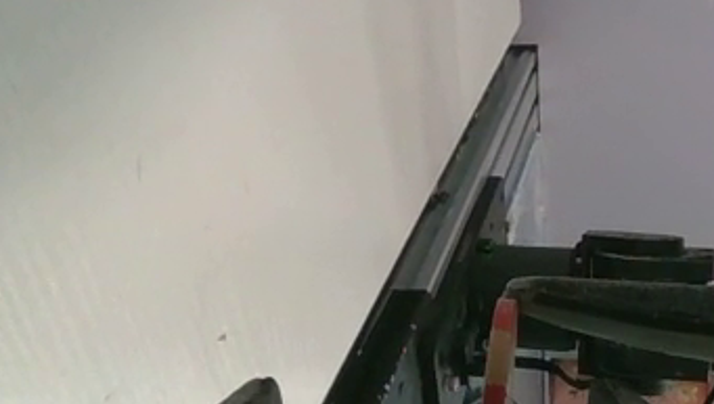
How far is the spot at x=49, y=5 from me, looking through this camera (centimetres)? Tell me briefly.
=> In this image, the depth of the spot at x=49, y=5 is roughly 20 cm.
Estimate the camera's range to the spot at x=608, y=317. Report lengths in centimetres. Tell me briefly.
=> From the lens, the spot at x=608, y=317 is about 14 cm away.
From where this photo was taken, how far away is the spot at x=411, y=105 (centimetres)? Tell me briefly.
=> In this image, the depth of the spot at x=411, y=105 is roughly 44 cm.
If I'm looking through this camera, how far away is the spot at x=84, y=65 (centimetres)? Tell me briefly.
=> From the viewpoint of this photo, the spot at x=84, y=65 is 21 cm away.
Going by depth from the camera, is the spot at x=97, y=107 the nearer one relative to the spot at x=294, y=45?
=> Yes
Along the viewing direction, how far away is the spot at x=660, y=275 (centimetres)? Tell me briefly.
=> Relative to the camera, the spot at x=660, y=275 sits at a depth of 46 cm.
